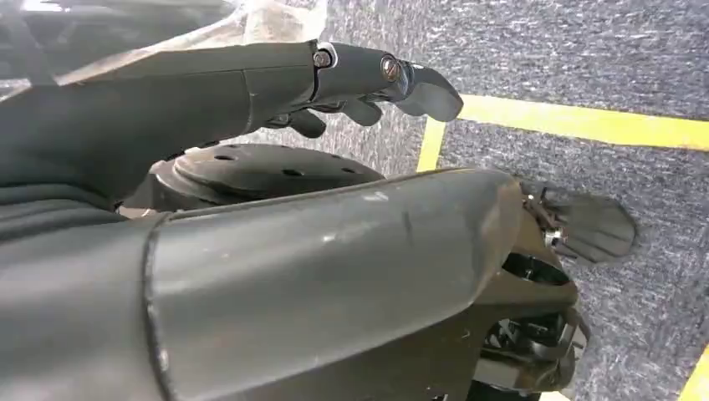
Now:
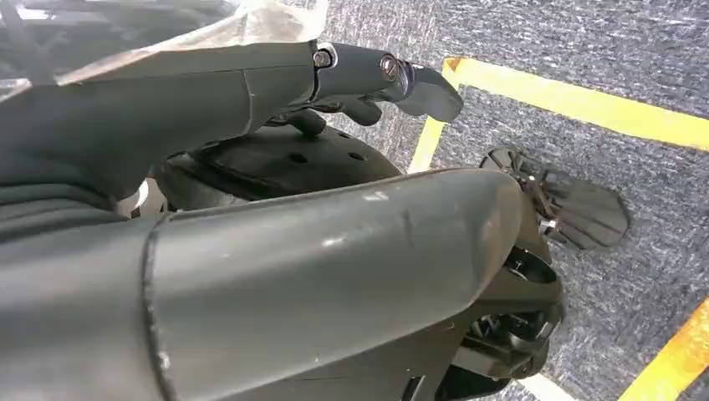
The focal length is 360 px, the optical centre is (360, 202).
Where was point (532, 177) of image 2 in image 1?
[531, 196]
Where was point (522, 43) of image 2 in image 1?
[500, 73]
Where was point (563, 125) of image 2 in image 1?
[552, 143]
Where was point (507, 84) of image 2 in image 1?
[492, 112]
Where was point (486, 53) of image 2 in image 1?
[468, 86]
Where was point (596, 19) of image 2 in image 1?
[565, 43]
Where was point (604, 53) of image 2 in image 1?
[578, 71]
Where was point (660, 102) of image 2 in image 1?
[641, 109]
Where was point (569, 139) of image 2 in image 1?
[561, 156]
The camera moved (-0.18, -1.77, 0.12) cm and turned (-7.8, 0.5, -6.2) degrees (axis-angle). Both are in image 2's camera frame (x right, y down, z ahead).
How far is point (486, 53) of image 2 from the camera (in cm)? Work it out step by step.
Match in image 1: (468, 86)
Lens distortion: small
Without the rotation = (468, 86) rotated by (7.8, -0.5, 6.2) degrees = (485, 43)
Parallax in y = 43 - 53 = -10 px
Pixels from centre = 43 - 202 = -159 px
Depth = (focal length * move down - pixels from centre * move ahead) / parallax = (360 * (-1.77) - (-159) * 0.12) / (-10) = (-637.2 - (-19.08)) / (-10) = -618.12 / (-10) = 61.8 cm
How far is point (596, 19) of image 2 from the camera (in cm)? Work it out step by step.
Match in image 1: (565, 43)
Lens distortion: small
Without the rotation = (565, 43) rotated by (7.8, -0.5, 6.2) degrees = (595, 7)
Parallax in y = 7 - 19 = -12 px
Pixels from centre = 7 - 202 = -195 px
Depth = (focal length * move down - pixels from centre * move ahead) / parallax = (360 * (-1.77) - (-195) * 0.12) / (-12) = (-637.2 - (-23.4)) / (-12) = -613.8 / (-12) = 51.1 cm
